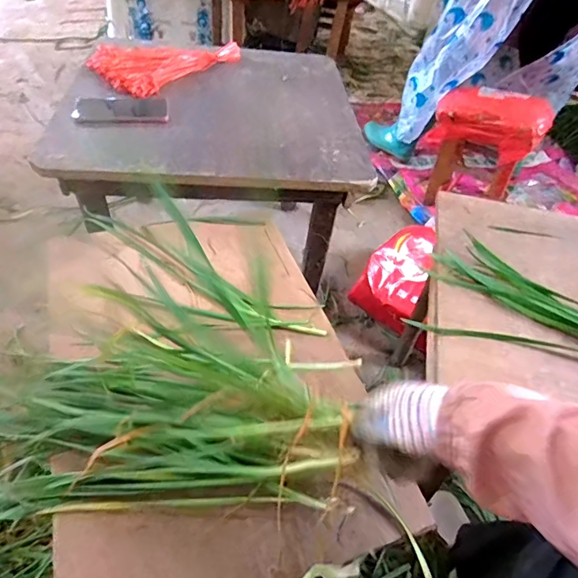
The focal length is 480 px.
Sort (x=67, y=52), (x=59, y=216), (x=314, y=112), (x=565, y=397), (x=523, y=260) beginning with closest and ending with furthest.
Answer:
(x=565, y=397) < (x=523, y=260) < (x=314, y=112) < (x=59, y=216) < (x=67, y=52)

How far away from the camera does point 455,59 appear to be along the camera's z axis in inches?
49.99

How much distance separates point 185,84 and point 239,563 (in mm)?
909

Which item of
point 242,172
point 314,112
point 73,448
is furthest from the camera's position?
point 314,112

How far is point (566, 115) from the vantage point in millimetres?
1891

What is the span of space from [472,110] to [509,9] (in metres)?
0.242

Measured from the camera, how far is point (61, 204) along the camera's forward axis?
1.292 m

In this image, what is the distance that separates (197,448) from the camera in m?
0.461

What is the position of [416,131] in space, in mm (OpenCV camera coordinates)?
(376, -464, 1412)

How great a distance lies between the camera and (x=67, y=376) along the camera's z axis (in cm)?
53.6

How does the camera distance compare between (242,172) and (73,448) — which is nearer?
(73,448)

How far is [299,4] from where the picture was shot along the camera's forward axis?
5.834 ft

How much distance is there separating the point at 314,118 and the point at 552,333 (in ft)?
1.956

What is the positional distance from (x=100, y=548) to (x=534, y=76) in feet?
5.070

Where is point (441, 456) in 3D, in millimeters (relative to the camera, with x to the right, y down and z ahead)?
(118, 130, 372)

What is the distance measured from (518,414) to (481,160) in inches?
63.00

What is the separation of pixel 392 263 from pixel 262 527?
2.445ft

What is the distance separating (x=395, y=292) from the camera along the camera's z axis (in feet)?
3.498

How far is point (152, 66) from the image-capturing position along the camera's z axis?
1.011m

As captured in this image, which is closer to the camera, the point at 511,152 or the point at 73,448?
the point at 73,448

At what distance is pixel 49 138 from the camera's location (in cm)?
81.9

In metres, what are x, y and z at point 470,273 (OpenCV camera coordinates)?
(0.252, -0.021, 0.668)

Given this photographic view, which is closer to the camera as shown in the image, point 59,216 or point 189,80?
point 189,80
